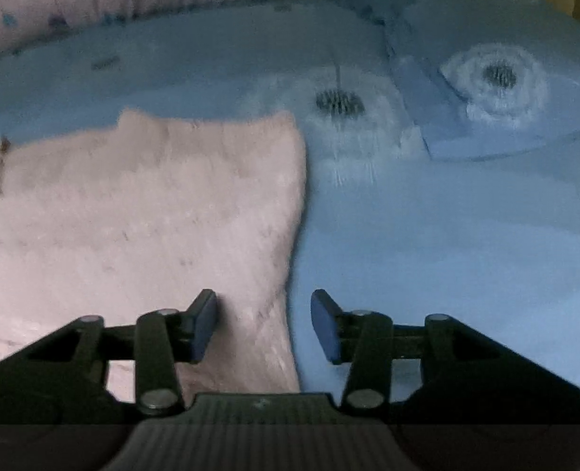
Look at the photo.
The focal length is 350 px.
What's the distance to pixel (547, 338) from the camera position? The depth is 5.9 inches.
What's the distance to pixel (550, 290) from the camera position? The depth is 6.7 inches.
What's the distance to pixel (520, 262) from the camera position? The depth is 7.3 inches.
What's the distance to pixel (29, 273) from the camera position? The depth is 6.8 inches.
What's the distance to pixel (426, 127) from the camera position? The depth is 10.8 inches.
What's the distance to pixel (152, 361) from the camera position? The depth is 2.8 inches.
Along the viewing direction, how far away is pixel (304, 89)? Pixel (304, 89) sits about 12.8 inches away.
